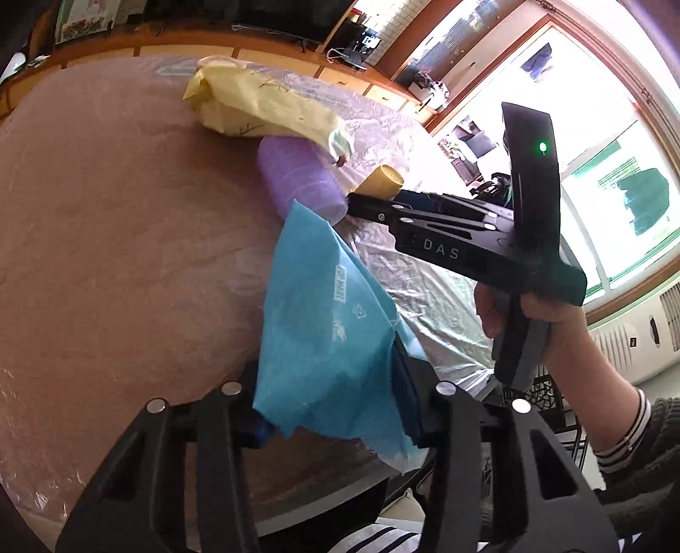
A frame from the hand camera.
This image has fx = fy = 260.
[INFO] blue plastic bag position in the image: (x=323, y=323)
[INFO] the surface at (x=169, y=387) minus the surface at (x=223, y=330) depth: -2.7 centimetres.
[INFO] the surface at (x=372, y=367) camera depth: 9.5 centimetres.
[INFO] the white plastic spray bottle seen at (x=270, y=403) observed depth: Not visible.
